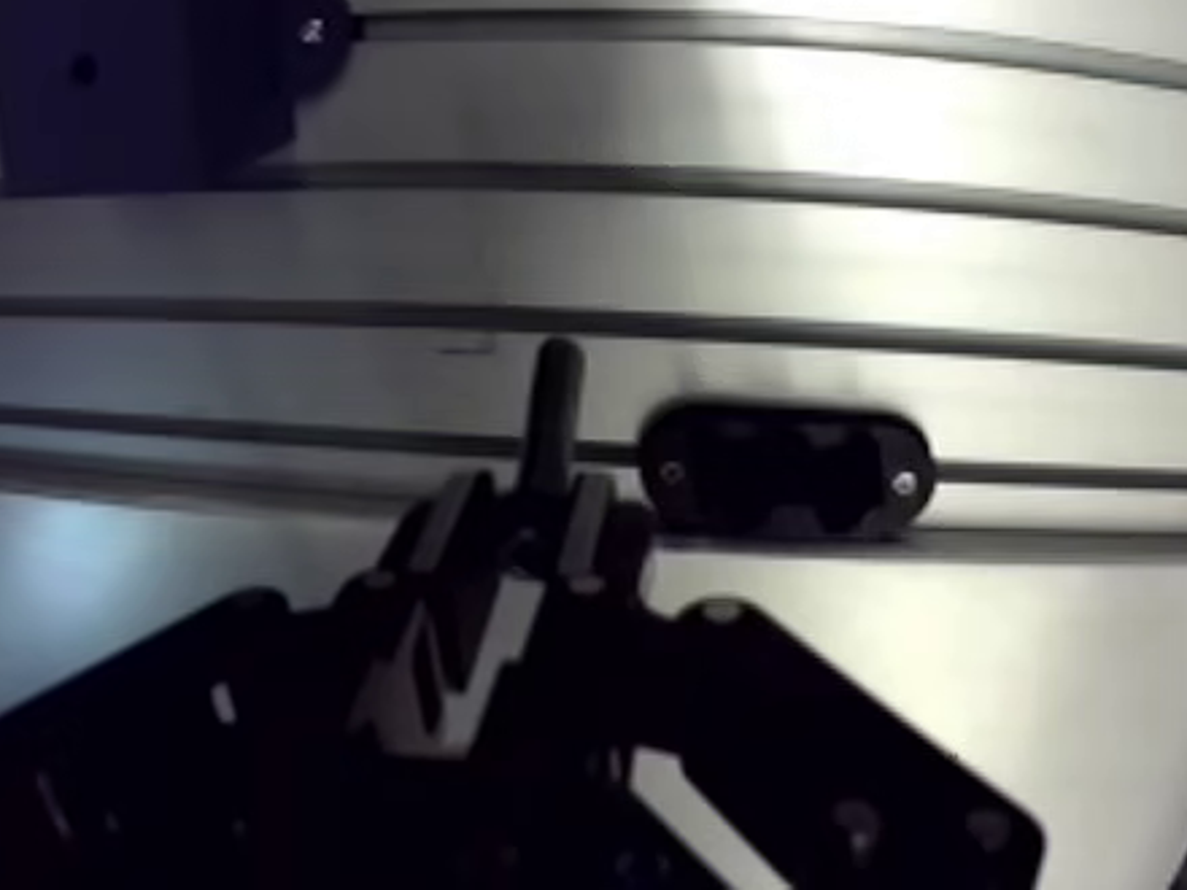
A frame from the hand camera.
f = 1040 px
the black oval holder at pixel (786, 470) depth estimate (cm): 34.7
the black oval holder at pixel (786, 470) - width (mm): 47
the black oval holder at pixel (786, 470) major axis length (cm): 10.5
